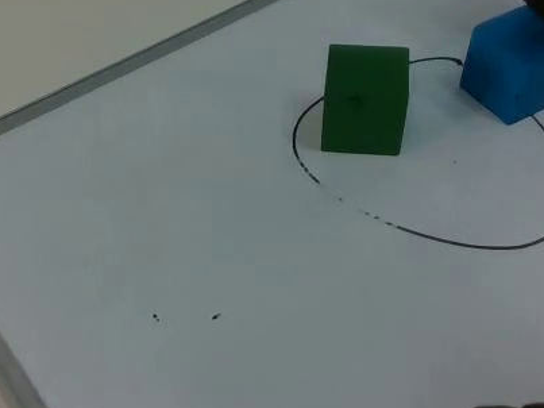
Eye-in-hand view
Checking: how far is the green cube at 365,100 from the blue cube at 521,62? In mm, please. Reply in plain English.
A string stretched from the green cube at 365,100 to the blue cube at 521,62 would measure 100 millimetres.
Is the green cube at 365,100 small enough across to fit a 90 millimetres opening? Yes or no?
Yes.
